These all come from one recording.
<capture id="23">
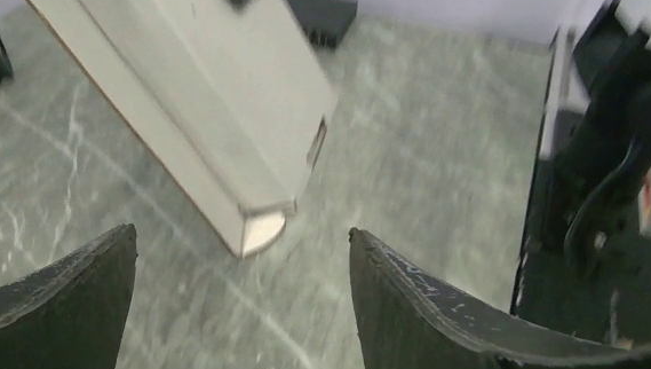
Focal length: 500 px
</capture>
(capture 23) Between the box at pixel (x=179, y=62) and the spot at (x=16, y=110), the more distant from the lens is the spot at (x=16, y=110).
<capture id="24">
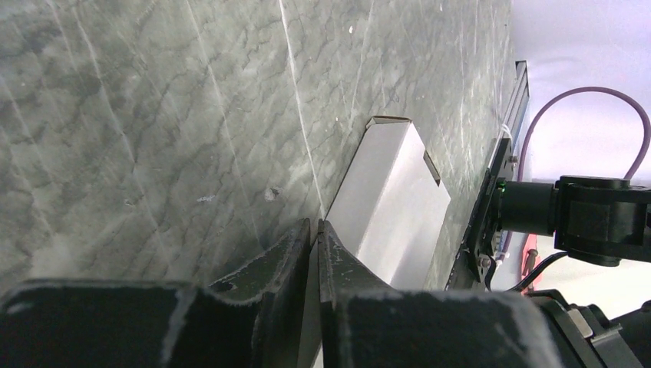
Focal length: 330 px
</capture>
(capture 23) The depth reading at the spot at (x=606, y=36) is 384 mm.
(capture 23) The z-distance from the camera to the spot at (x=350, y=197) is 444 mm.
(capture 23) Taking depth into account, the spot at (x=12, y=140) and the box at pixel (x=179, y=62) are 405 mm apart.
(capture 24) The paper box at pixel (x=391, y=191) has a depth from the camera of 159 mm.
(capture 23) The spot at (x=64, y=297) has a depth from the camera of 89 mm.
